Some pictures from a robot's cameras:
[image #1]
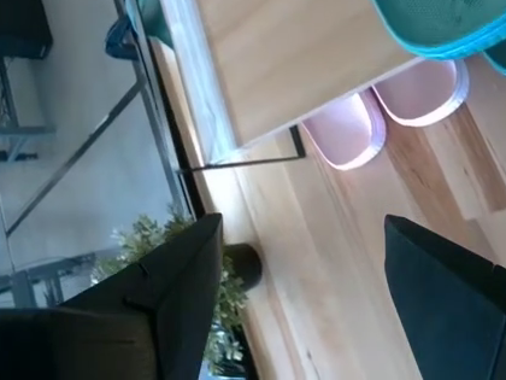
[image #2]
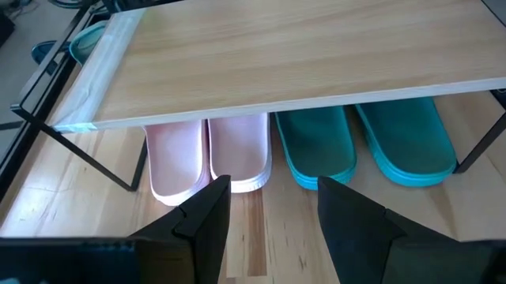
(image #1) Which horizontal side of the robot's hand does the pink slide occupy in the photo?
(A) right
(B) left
A
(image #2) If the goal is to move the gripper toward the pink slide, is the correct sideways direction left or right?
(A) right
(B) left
B
